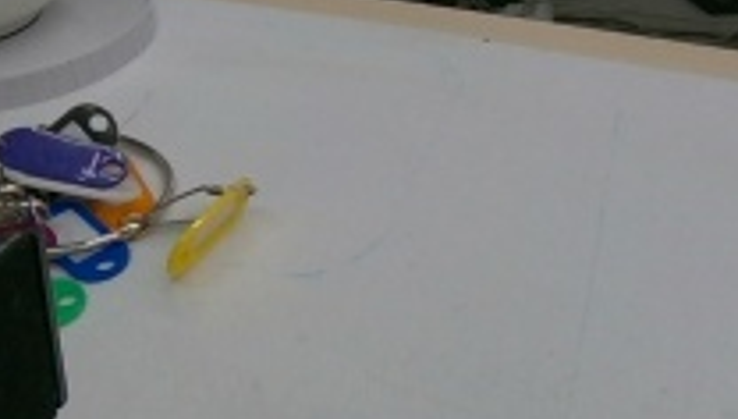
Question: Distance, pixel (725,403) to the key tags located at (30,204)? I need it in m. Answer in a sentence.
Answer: They're about 0.230 m apart.

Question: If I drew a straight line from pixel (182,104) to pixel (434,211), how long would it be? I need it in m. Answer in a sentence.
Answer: I get 0.132 m.

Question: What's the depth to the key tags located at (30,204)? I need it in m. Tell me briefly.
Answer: Roughly 0.266 m.

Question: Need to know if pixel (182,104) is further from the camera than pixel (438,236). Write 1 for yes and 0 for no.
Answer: 1

